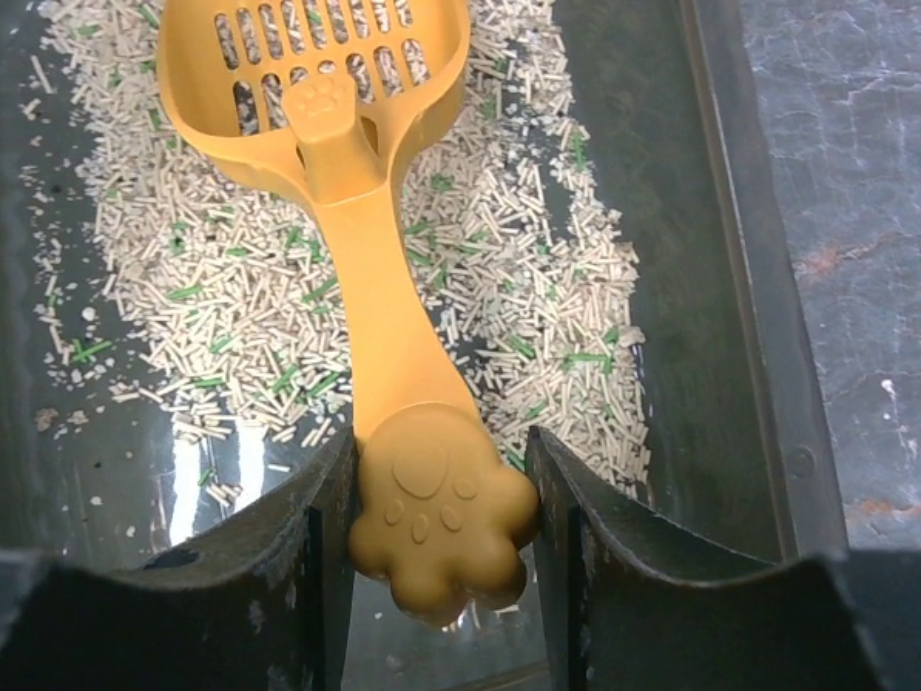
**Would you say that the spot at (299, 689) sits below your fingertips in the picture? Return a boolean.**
True

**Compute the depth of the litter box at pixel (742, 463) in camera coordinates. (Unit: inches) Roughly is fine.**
9

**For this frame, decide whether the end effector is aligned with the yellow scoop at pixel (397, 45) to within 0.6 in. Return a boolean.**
False

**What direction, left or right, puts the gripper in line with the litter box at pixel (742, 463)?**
right

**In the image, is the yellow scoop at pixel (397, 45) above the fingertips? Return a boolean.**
True

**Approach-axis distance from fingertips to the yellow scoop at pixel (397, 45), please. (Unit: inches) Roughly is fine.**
6

